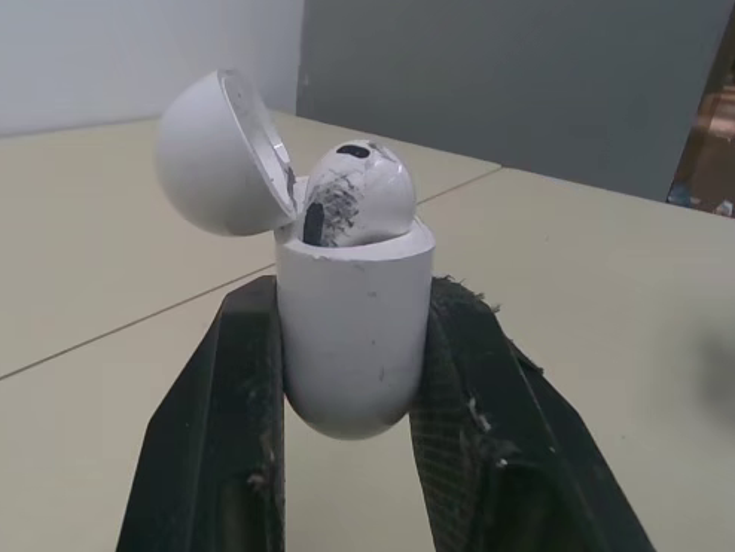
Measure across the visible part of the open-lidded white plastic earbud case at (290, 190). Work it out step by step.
Physical size ≈ 4.8 cm
Opposite edges: (218, 70), (413, 396)
Apparent size = sqrt((413 - 218)^2 + (396 - 70)^2) = 380 px
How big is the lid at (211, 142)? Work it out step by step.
Physical size ≈ 1.9 cm
Opposite edges: (187, 89), (253, 232)
Apparent size = sqrt((253 - 187)^2 + (232 - 89)^2) = 157 px
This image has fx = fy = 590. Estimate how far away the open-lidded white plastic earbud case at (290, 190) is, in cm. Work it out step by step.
Depth = focal length * physical size / apparent size = 590 * 4.8 / 380 = 7.5 cm
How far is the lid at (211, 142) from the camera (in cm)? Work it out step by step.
Depth = focal length * physical size / apparent size = 590 * 1.9 / 157 = 7.1 cm
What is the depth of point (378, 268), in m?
0.068
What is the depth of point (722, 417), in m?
0.247
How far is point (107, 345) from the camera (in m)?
0.270
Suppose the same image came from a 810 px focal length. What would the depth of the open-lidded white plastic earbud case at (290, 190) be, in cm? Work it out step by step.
Depth = focal length * physical size / apparent size = 810 * 4.8 / 380 = 10.2 cm
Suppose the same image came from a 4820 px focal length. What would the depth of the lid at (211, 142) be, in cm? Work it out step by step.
Depth = focal length * physical size / apparent size = 4820 * 1.9 / 157 = 58.3 cm
